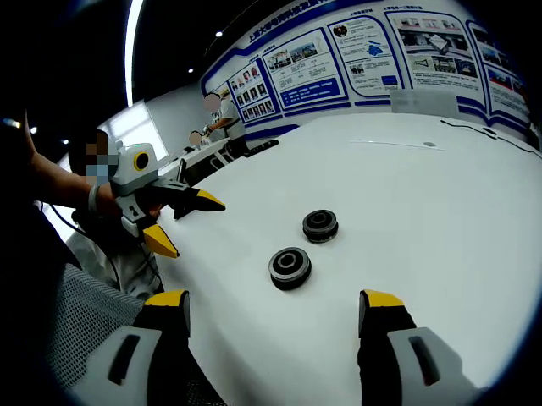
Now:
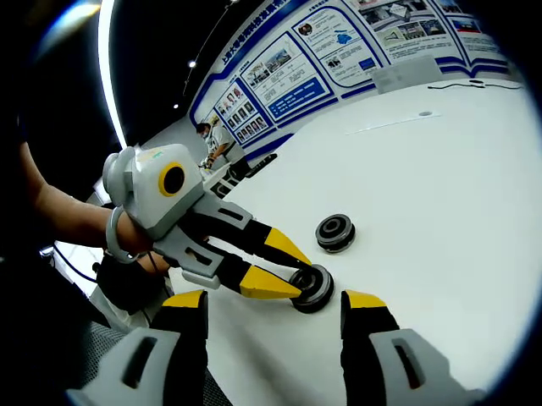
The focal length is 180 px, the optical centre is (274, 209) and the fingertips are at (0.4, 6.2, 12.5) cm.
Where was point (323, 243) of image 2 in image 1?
[308, 231]
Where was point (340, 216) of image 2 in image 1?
[327, 212]
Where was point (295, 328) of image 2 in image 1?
[270, 301]
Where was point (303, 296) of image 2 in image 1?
[281, 273]
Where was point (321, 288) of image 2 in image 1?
[299, 270]
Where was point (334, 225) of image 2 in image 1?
[321, 218]
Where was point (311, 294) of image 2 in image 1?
[289, 273]
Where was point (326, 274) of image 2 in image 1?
[306, 259]
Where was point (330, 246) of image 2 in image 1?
[313, 236]
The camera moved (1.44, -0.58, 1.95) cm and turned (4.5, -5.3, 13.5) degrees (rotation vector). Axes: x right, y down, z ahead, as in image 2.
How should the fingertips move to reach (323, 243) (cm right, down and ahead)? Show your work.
Same point in image 1: (308, 231)
Lens distortion: too large to triangulate
Depth by eye ≈ 17.6 cm
Right of the camera ≈ 5.0 cm
Down from the camera ≈ 3.5 cm
Offset = (right, down, depth) − fingertips = (5.0, 3.5, 17.6) − (0.4, 6.2, 12.5) = (4.6, -2.7, 5.1) cm
Would the fingertips close on that exact spot? no
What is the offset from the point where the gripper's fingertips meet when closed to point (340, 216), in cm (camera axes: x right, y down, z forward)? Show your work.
Same point in image 1: (327, 212)
Lens distortion: small
Without the rotation = (327, 212) rotated by (-4.5, 5.3, -13.5) degrees = (347, 211)
Parallax in x = 347 − 340 = 7 px, too small to triangulate
Depth by eye ≈ 18.7 cm
Right of the camera ≈ 7.2 cm
Down from the camera ≈ 0.9 cm
Offset = (right, down, depth) − fingertips = (7.2, 0.9, 18.7) − (0.4, 6.2, 12.5) = (6.8, -5.3, 6.2) cm
Would the fingertips close on that exact spot? no
